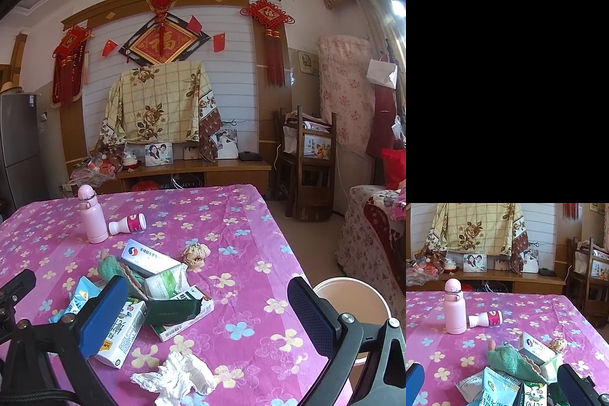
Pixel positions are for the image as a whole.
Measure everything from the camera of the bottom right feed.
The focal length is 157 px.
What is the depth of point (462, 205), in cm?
130.7
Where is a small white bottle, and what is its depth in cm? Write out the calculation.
Location: (486, 319)
Opposite edges: (467, 320), (502, 318)
Span in pixels = sqrt((502 - 467)**2 + (320 - 318)**2) = 35 px
Physical span ~ 11.4 cm
Depth = focal length * physical span / span in pixels = 157 * 11.4 / 35 = 51.1 cm
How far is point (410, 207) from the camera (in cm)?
134.8
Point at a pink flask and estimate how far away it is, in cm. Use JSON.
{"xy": [454, 308], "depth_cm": 44.8}
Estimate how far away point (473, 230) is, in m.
1.454
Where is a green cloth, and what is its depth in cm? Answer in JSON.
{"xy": [513, 362], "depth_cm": 29.4}
